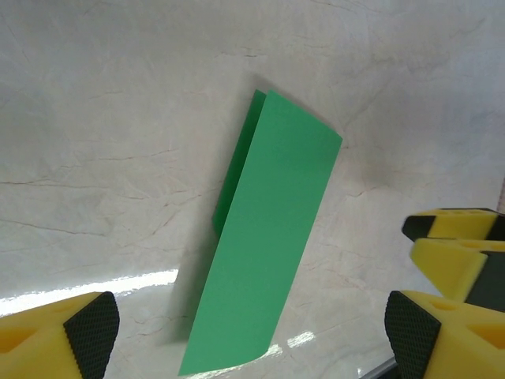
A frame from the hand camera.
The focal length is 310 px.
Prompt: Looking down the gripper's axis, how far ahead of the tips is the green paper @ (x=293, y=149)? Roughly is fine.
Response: 0.15 meters.

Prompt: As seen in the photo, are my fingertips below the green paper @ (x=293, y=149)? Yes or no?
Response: Yes.

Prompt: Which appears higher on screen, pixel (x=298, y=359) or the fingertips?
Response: The fingertips.

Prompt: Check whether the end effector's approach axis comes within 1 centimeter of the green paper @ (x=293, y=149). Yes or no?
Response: No.

